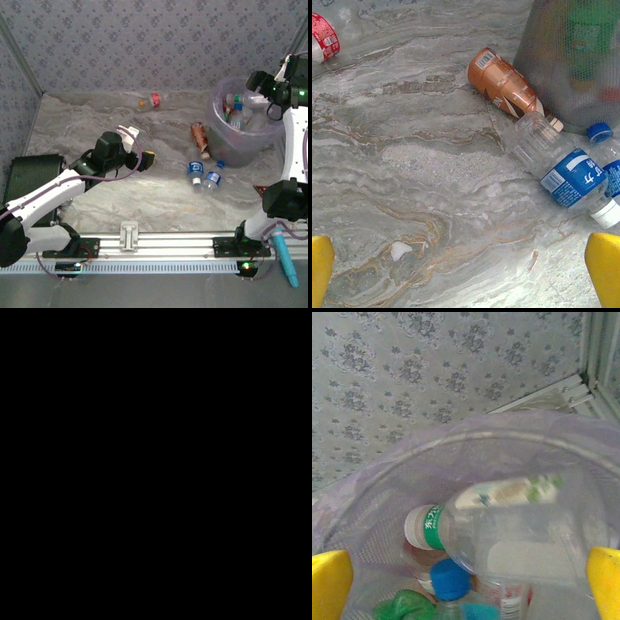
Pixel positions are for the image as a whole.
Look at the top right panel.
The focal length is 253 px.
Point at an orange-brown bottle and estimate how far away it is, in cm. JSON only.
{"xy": [503, 80], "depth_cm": 35.5}
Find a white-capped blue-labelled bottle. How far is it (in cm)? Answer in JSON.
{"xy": [560, 170], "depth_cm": 28.7}
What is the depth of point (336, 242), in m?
0.261
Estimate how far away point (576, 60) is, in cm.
31.5
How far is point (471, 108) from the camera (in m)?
0.389
